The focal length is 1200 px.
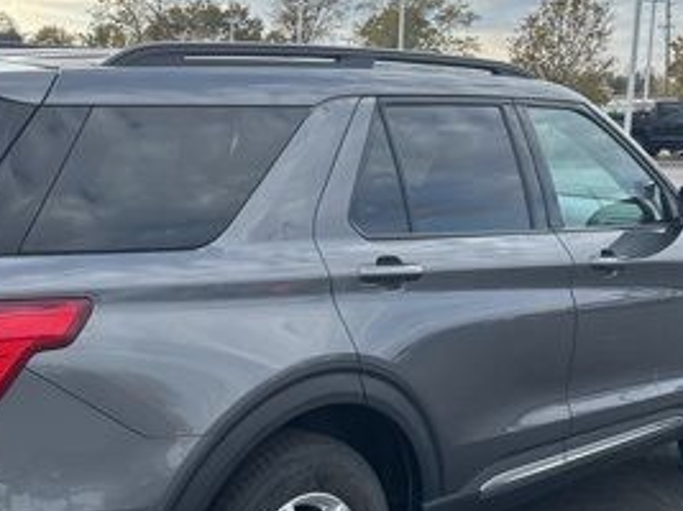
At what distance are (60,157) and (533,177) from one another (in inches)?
75.1

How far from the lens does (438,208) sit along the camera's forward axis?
12.1ft

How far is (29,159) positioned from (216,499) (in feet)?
3.08

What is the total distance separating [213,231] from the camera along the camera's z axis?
9.79ft

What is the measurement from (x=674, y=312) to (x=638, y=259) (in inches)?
13.9

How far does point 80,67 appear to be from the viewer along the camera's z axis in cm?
294

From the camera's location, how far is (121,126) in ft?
9.51

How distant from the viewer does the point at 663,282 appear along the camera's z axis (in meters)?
4.61

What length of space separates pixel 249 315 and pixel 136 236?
1.12ft

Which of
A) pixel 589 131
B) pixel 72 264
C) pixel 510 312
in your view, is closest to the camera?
pixel 72 264

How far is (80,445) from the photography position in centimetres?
259

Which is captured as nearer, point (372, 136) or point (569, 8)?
point (372, 136)

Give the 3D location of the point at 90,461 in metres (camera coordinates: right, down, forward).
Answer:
(-0.55, 0.46, 2.61)

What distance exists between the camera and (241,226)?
3047 millimetres

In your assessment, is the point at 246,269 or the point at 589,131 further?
the point at 589,131

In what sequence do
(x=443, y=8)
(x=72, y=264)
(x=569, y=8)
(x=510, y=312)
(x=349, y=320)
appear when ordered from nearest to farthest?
1. (x=72, y=264)
2. (x=349, y=320)
3. (x=510, y=312)
4. (x=569, y=8)
5. (x=443, y=8)

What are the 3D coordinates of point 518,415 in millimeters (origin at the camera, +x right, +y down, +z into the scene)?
(569, 519, 3879)

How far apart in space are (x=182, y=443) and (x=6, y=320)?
1.66 ft

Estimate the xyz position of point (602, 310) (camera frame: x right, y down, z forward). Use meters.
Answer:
(0.92, 0.20, 4.26)

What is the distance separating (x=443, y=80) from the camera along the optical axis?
394cm

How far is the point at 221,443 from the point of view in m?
2.83

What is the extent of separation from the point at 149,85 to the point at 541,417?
5.87 ft
